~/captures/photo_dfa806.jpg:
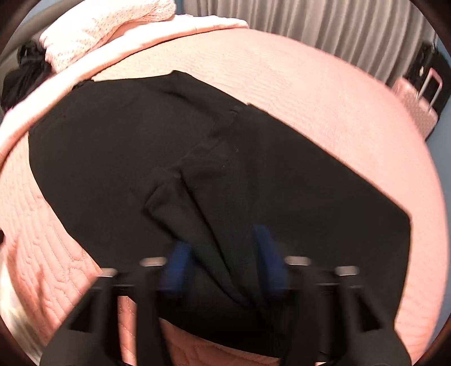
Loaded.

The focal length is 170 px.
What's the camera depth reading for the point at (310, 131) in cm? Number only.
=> 18.3
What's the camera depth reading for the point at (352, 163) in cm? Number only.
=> 16.2
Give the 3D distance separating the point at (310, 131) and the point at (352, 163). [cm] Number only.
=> 6.3
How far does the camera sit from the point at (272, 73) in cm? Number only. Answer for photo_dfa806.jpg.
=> 27.6
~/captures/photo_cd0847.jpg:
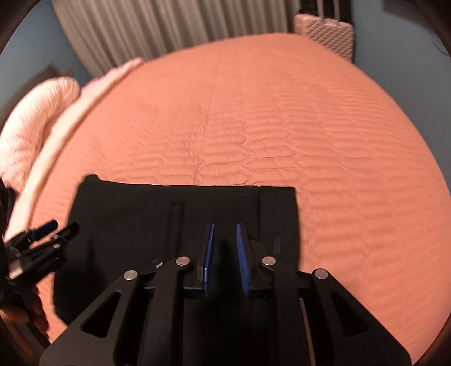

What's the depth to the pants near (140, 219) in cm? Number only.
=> 18.7
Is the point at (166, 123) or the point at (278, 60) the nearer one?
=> point at (166, 123)
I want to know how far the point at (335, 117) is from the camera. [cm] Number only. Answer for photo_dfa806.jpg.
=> 21.2
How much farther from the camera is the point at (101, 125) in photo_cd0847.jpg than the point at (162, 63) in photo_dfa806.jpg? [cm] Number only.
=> 12.0
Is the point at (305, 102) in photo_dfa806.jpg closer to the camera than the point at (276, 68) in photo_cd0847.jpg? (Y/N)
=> Y
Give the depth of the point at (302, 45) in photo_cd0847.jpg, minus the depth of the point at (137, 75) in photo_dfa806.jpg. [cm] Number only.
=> 26.5
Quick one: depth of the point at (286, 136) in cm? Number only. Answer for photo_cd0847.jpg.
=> 22.2
